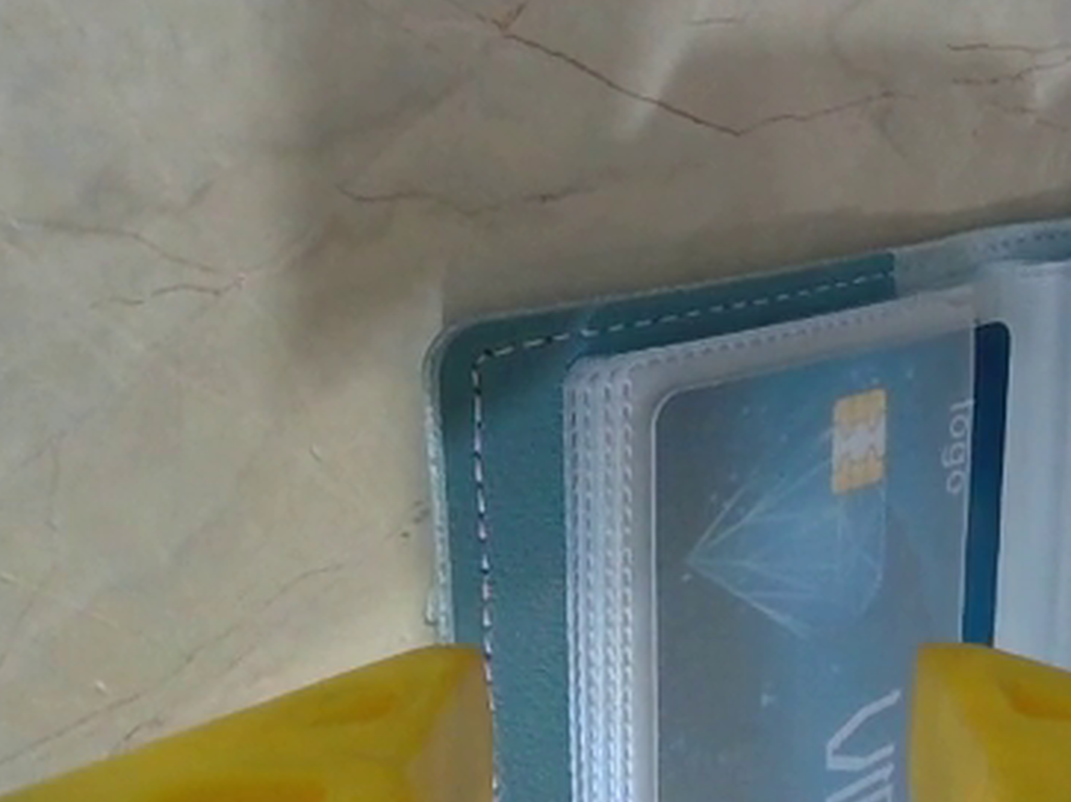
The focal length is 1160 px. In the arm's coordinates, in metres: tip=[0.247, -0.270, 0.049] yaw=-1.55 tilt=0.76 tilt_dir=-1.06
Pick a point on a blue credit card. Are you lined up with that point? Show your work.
Blue credit card: at (812, 485)
Spot straight below the gripper: (539, 617)
Offset right in the picture ≈ 0.030 m
Offset up in the picture ≈ 0.007 m
Picture right, in the arm's axes = (cos(yaw), sin(yaw)) = (cos(-1.55), sin(-1.55)) = (0.021, -1.000)
Picture up, in the arm's axes = (-sin(yaw), cos(yaw)) = (1.000, 0.021)
Move = offset right × picture right + offset up × picture up = 0.030 × (0.021, -1.000) + 0.007 × (1.000, 0.021) = (0.008, -0.030) m
Target = tip + move = (0.247, -0.270) + (0.008, -0.030) = (0.255, -0.300) m
Length of the move = √(0.008² + (-0.030)²) = 0.031 m
Lined up (within 0.02 m)? 0.031 ≥ 0.02, so no
